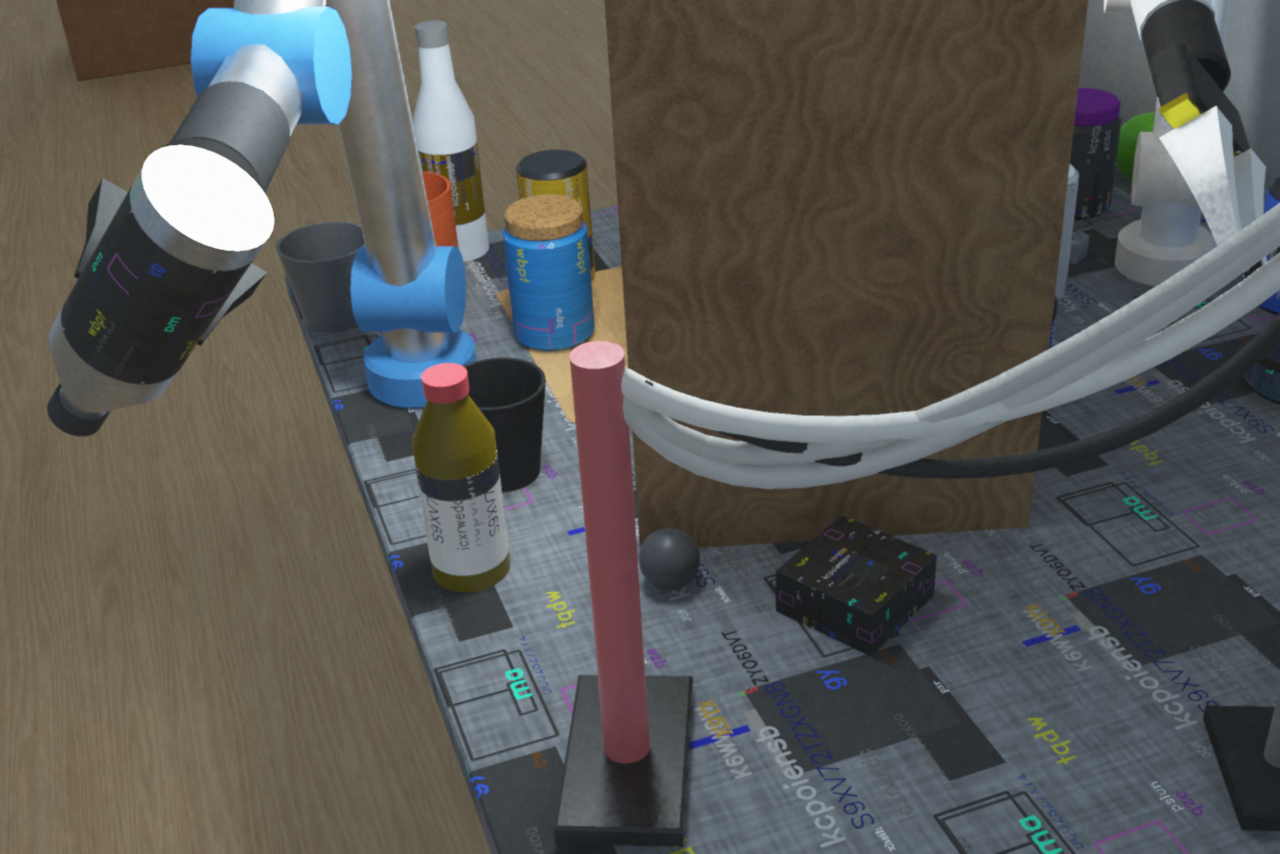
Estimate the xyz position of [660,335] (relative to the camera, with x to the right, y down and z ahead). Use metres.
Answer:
(0.013, -0.060, 0.973)

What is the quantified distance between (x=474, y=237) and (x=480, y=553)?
0.53 meters

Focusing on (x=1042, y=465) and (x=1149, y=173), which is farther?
(x=1149, y=173)

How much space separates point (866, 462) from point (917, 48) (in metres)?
0.27

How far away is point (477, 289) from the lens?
4.693ft

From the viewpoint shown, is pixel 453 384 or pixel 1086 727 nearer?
pixel 1086 727

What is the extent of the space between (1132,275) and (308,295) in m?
0.76

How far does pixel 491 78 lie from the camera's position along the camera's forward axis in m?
3.82

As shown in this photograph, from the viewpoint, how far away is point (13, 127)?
3.70 m

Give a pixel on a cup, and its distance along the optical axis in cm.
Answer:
[512, 419], 109.6 cm

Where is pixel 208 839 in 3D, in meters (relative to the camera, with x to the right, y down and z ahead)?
(-0.494, 0.472, 1.695)

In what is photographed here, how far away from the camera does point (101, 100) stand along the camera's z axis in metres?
3.83

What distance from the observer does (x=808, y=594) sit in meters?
0.97

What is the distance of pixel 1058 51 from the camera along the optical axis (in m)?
0.88

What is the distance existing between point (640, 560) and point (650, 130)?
297mm

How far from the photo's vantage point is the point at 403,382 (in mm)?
1233

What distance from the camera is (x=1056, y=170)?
920 millimetres

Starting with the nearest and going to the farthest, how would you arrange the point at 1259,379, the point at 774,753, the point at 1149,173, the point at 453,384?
1. the point at 774,753
2. the point at 453,384
3. the point at 1259,379
4. the point at 1149,173
